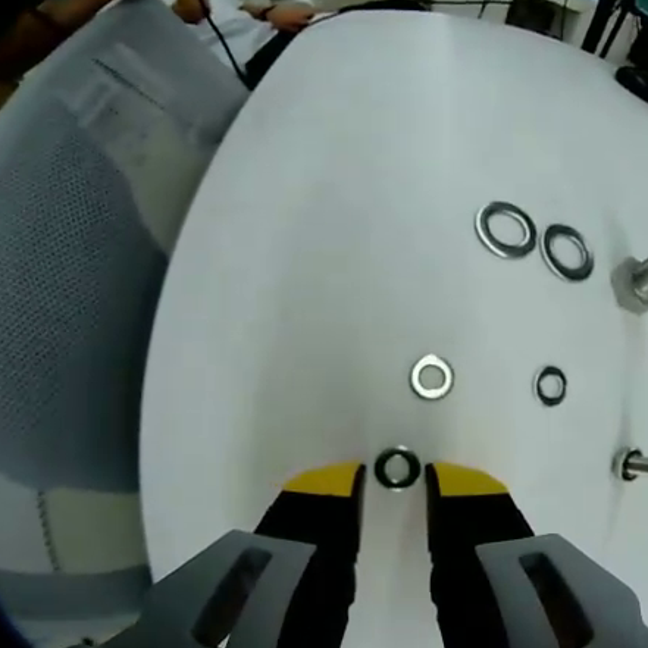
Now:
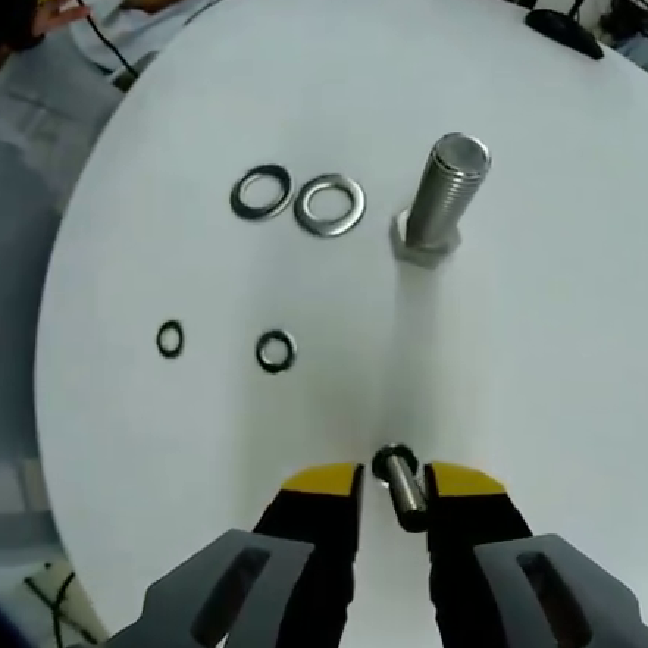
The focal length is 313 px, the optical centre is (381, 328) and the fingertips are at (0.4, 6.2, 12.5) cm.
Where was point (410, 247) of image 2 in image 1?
[633, 297]
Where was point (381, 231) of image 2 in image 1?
[604, 280]
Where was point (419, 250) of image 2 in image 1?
[635, 300]
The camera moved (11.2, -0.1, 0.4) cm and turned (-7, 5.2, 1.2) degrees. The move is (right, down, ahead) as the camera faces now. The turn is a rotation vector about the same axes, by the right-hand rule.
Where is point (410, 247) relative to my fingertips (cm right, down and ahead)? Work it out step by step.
In image 1: (633, 297)
Lens distortion: too large to triangulate
Depth by eye ≈ 13.7 cm
Right of the camera = (x - centre x) × depth / focal length = (410 - 381) × 13.7 / 313 = 1.3 cm
Down from the camera = (y - centre y) × depth / focal length = (247 - 328) × 13.7 / 313 = -3.5 cm
From the fingertips = (right, down, depth) - fingertips = (1.3, -3.5, 13.7) - (0.4, 6.2, 12.5) = (0.9, -9.7, 1.2) cm
Between the fingers? no
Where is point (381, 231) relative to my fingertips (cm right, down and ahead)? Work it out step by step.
In image 1: (604, 280)
Lens distortion: too large to triangulate
Depth by eye ≈ 14.4 cm
Right of the camera = (x - centre x) × depth / focal length = (381 - 381) × 14.4 / 313 = 0.0 cm
Down from the camera = (y - centre y) × depth / focal length = (231 - 328) × 14.4 / 313 = -4.5 cm
From the fingertips = (right, down, depth) - fingertips = (0.0, -4.5, 14.4) - (0.4, 6.2, 12.5) = (-0.4, -10.7, 1.9) cm
Between the fingers? no
